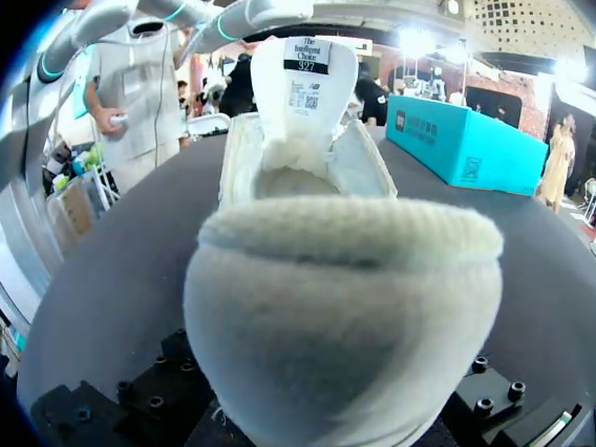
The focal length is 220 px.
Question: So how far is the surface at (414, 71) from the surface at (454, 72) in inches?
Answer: ~38.3 inches

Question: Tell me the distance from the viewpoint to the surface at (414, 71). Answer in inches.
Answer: ~132.6 inches

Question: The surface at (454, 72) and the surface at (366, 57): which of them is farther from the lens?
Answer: The surface at (366, 57)

